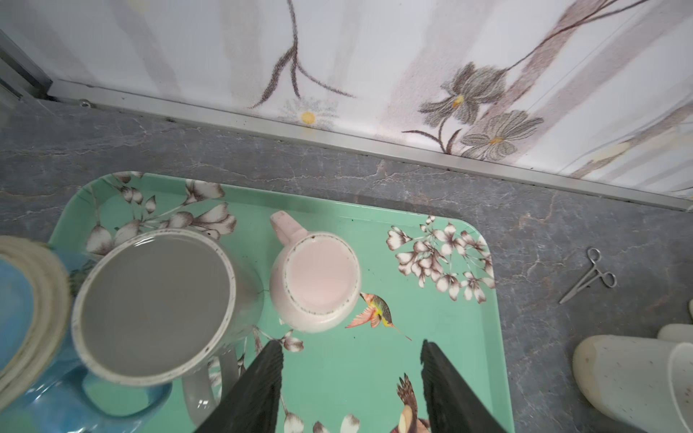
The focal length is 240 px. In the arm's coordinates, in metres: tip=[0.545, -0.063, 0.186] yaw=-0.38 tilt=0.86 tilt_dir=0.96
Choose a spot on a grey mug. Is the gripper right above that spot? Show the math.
Grey mug: pixel (153, 303)
Going straight down, the gripper lands at: (310, 329)
Gap right in the image ≈ -0.095 m
Gap up in the image ≈ 0.019 m
Image right, in the arm's axes = (cos(yaw), sin(yaw)) = (cos(-0.38), sin(-0.38)) = (0.929, -0.371)
Image up, in the arm's axes = (-sin(yaw), cos(yaw)) = (0.371, 0.929)
Move = gap right × image right + gap up × image up = -0.095 × (0.929, -0.371) + 0.019 × (0.371, 0.929) = (-0.081, 0.053) m
Target = tip + move = (0.545, -0.063) + (-0.081, 0.053) = (0.464, -0.010) m
Distance to move = √((-0.081)² + 0.053²) = 0.097 m
Lined up (within 0.02 m)? 0.097 ≥ 0.02, so no
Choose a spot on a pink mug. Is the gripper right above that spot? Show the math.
Pink mug: pixel (315, 279)
Going straight down, the gripper lands at: (310, 329)
Gap right in the image ≈ -0.009 m (measured in the arm's xy plane; from this camera angle, the point appears right of the landing spot)
Gap up in the image ≈ 0.034 m
Image right, in the arm's axes = (cos(yaw), sin(yaw)) = (cos(-0.38), sin(-0.38)) = (0.929, -0.371)
Image up, in the arm's axes = (-sin(yaw), cos(yaw)) = (0.371, 0.929)
Move = gap right × image right + gap up × image up = -0.009 × (0.929, -0.371) + 0.034 × (0.371, 0.929) = (0.004, 0.035) m
Target = tip + move = (0.545, -0.063) + (0.004, 0.035) = (0.549, -0.028) m
Distance to move = √(0.004² + 0.035²) = 0.035 m
Lined up (within 0.02 m)? 0.035 ≥ 0.02, so no
